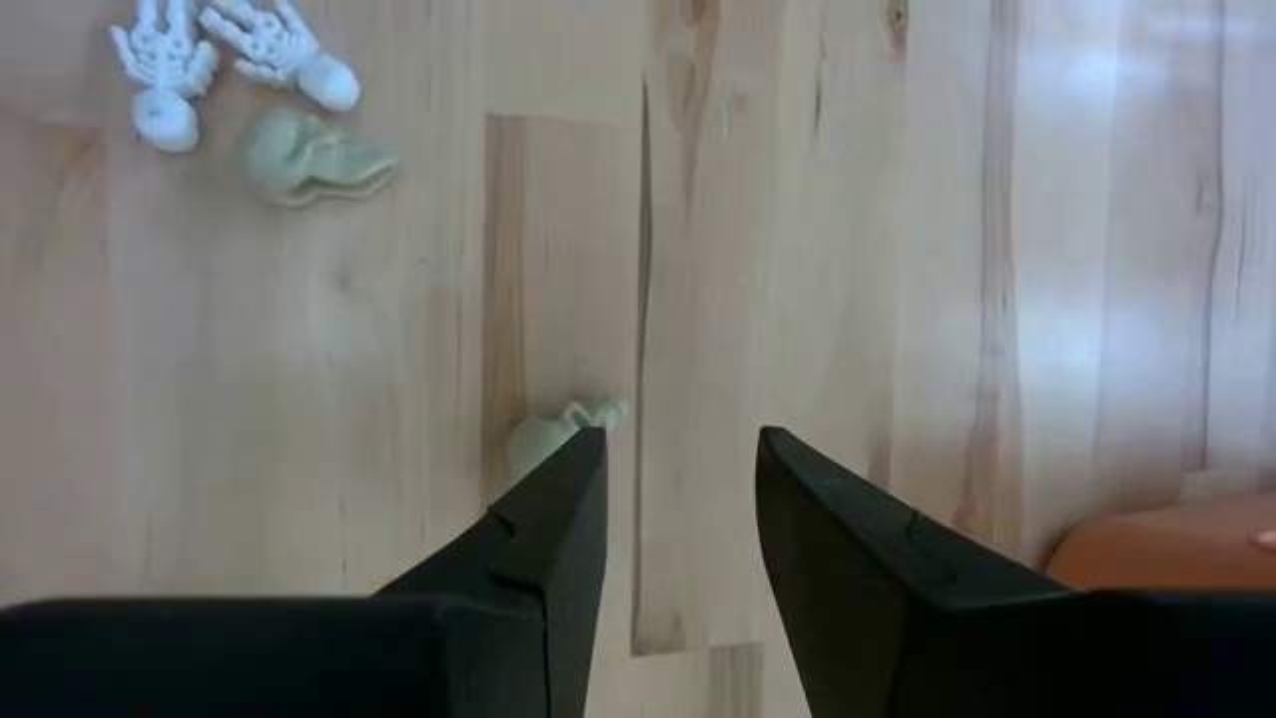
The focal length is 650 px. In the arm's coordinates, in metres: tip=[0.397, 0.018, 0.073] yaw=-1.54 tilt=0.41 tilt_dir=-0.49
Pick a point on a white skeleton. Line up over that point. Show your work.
White skeleton: at (170, 62)
Spot straight below the gripper: (610, 418)
Error right in the picture ≈ -0.105 m
Error up in the picture ≈ 0.084 m
Picture right, in the arm's axes = (cos(yaw), sin(yaw)) = (cos(-1.54), sin(-1.54)) = (0.031, -1.000)
Picture up, in the arm's axes = (-sin(yaw), cos(yaw)) = (1.000, 0.031)
Move = error right · picture right + error up · picture up = -0.105 · (0.031, -1.000) + 0.084 · (1.000, 0.031) = (0.081, 0.108) m
New position = tip + move = (0.397, 0.018) + (0.081, 0.108) = (0.478, 0.126) m
Length of the move = √(0.081² + 0.108²) = 0.135 m
Lined up before moving (within 0.02 m)? 0.135 ≥ 0.02, so no
